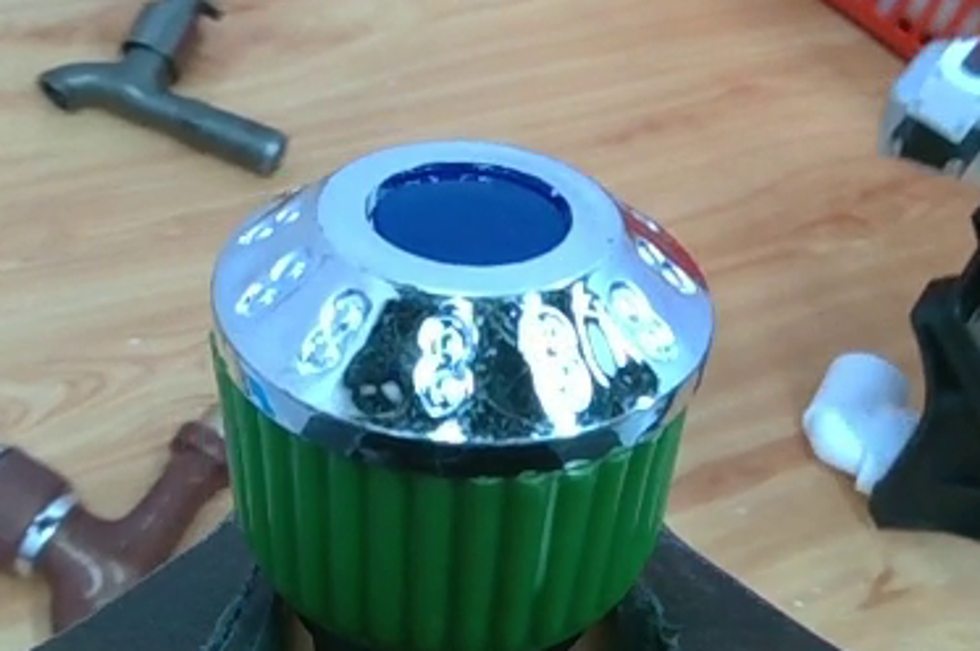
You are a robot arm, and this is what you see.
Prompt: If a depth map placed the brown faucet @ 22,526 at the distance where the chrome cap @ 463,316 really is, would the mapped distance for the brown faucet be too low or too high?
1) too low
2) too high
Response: 1

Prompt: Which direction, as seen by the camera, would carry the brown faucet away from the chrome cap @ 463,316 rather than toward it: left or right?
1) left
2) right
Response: 1

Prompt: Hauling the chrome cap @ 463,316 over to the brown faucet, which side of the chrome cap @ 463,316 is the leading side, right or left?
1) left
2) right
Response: 1

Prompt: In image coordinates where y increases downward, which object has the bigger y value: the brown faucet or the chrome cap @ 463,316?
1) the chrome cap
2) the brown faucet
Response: 2

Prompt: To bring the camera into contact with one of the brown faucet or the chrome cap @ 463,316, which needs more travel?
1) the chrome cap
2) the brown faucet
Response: 2

